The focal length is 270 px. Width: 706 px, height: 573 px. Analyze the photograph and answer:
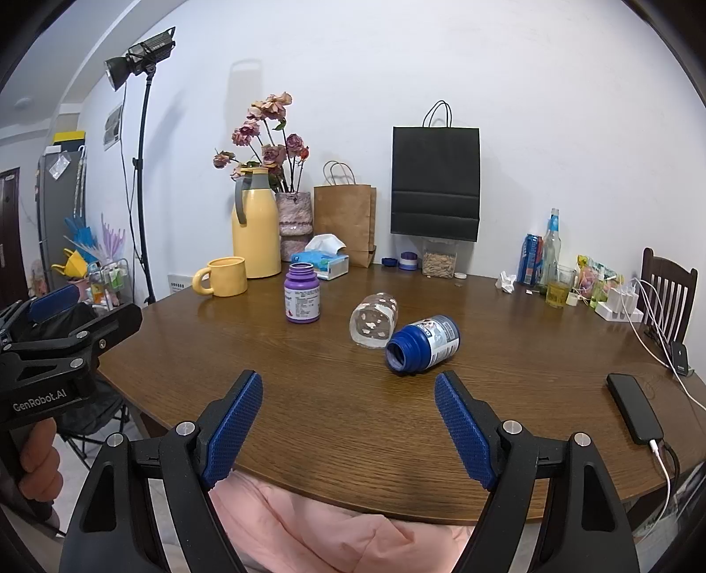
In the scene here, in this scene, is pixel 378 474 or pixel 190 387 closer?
pixel 378 474

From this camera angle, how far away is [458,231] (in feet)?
2.261

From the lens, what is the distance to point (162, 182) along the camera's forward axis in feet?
3.678

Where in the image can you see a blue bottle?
(423,345)

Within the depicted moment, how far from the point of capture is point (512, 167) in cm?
69.7

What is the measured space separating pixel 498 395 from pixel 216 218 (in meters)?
1.200

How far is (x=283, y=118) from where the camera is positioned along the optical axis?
61.9 centimetres

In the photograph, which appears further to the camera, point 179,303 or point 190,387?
point 179,303

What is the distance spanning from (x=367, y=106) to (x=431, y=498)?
98.5 centimetres

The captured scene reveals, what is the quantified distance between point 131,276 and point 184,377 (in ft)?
5.617

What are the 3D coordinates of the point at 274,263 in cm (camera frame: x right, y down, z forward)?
(-22.1, -6.5, 74.1)

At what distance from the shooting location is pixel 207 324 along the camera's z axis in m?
0.451

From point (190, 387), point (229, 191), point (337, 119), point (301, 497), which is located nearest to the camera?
point (301, 497)

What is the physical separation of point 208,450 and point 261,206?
69.6 centimetres

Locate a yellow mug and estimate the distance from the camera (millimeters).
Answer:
(223, 277), 568 millimeters

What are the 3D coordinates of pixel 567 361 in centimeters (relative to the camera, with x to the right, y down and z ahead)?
(36.9, 12.3, 34.5)

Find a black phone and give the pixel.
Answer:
[634, 407]

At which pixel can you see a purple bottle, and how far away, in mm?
[302,299], 453 mm

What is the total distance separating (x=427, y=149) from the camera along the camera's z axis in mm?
662

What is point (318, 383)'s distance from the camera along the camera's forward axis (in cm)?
31.8

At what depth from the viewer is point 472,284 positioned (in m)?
0.725
